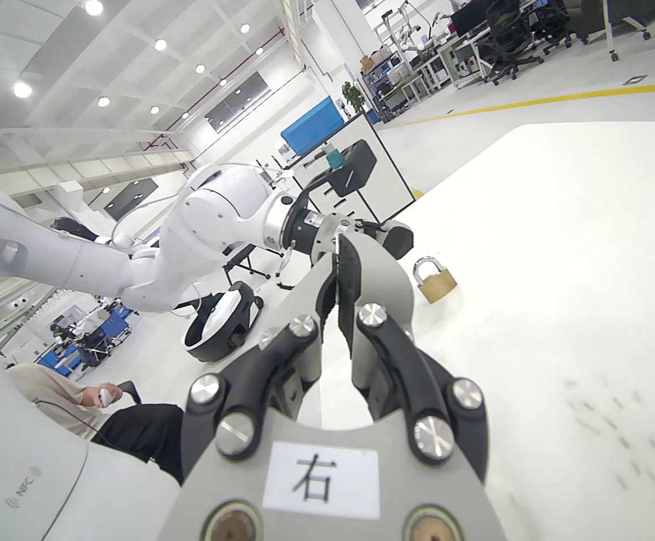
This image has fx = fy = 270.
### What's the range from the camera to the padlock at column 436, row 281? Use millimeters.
Approximately 350 mm.

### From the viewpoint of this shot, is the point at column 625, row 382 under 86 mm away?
no

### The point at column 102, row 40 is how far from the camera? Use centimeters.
About 302.5 cm.

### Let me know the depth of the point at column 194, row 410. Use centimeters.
7.0 cm from the camera.

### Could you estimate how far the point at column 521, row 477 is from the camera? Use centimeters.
It's about 18.5 cm away.

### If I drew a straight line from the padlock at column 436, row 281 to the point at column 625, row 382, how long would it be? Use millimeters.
Close to 196 mm.

